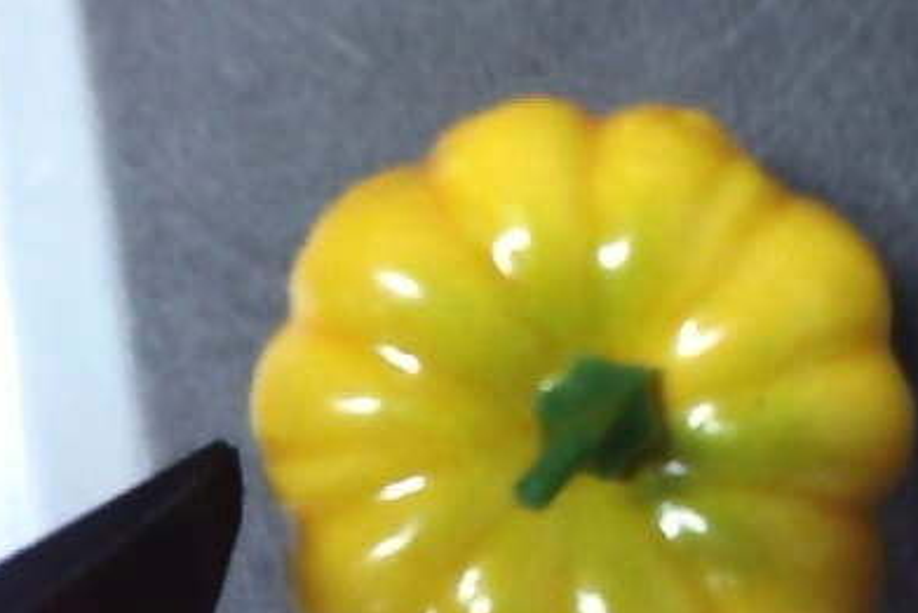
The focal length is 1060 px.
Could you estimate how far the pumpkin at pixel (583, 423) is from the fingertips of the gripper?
17 mm
